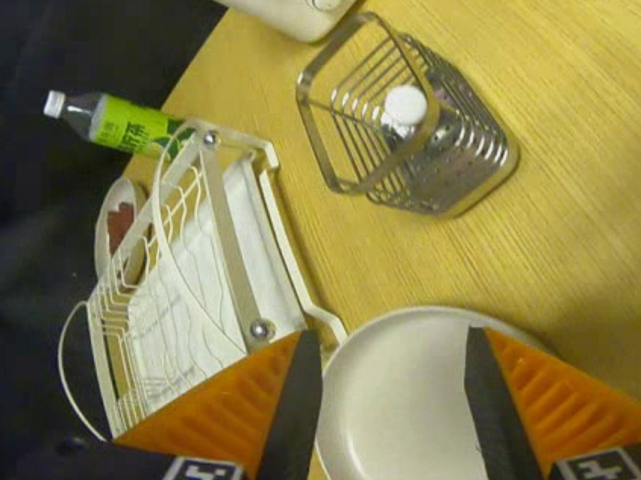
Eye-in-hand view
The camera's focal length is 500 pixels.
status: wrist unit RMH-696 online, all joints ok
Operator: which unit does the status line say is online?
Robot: RMH-696
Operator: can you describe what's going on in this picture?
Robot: a gripper with orange and black fingers is reaching over a light wood-look table, with a round white dish between its fingers. nearby there's a white wire rack, a slotted silver holder with a white-topped item in it, and a drink bottle with a green label. a smaller dish with something reddish brown on it sits beyond the rack, against a dark background.
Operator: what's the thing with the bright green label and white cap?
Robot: a plastic drink bottle
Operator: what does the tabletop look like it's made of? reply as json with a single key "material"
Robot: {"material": "wood"}
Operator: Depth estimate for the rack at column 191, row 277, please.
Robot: approximately 53.6cm
